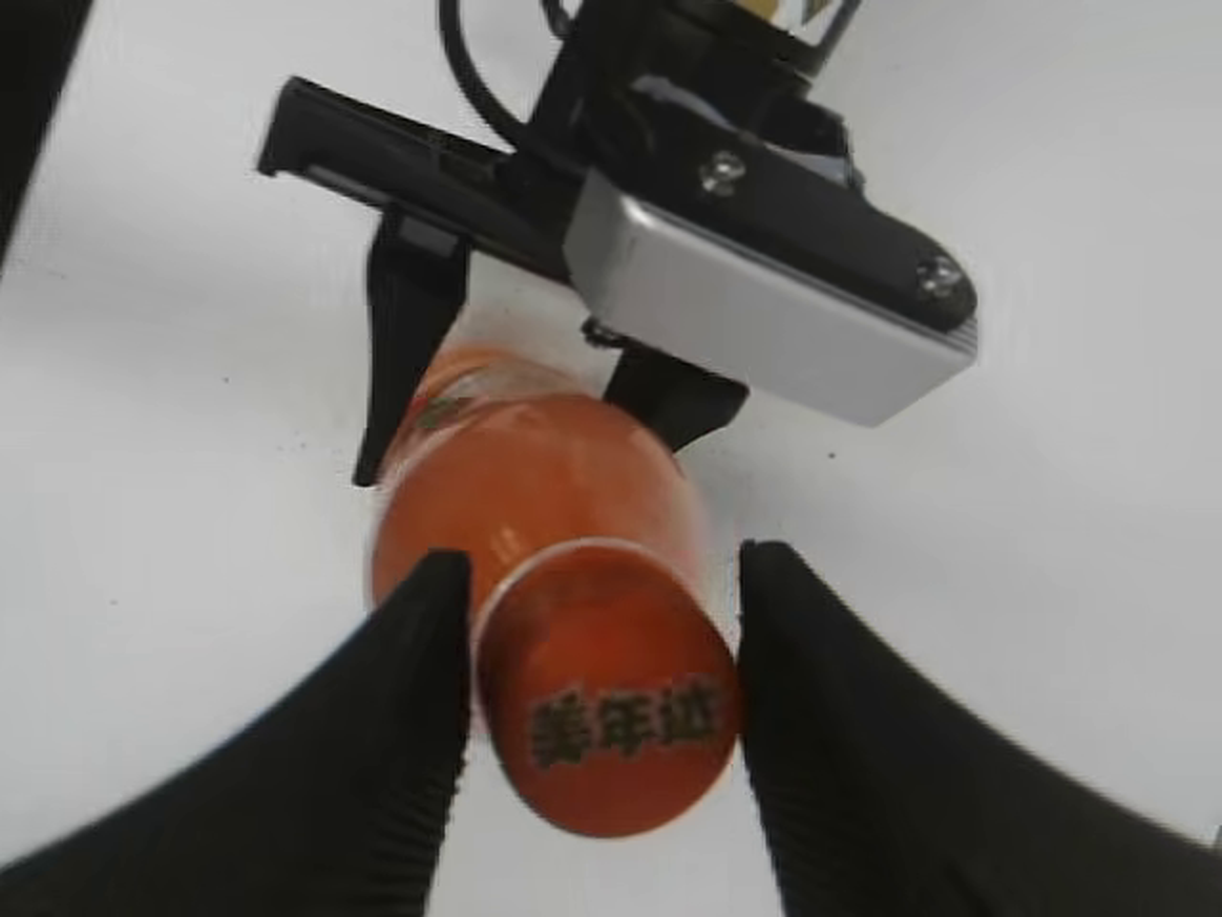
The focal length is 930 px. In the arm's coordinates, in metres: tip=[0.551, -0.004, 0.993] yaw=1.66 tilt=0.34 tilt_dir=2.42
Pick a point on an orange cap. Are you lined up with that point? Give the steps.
Orange cap: at (608, 700)
Where the gripper would land: (606, 621)
Gap right in the image ≈ -0.004 m
Gap up in the image ≈ -0.002 m
Image right, in the arm's axes = (cos(yaw), sin(yaw)) = (cos(1.66), sin(1.66)) = (-0.089, 0.996)
Image up, in the arm's axes = (-sin(yaw), cos(yaw)) = (-0.996, -0.089)
Move = gap right · image right + gap up · image up = -0.004 · (-0.089, 0.996) + (-0.002) · (-0.996, -0.089) = (0.002, -0.004) m
Target = tip + move = (0.551, -0.004) + (0.002, -0.004) = (0.553, -0.008) m
Distance to move = √(0.002² + (-0.004)²) = 0.004 m
Lined up (within 0.02 m)? 0.004 < 0.02, so yes
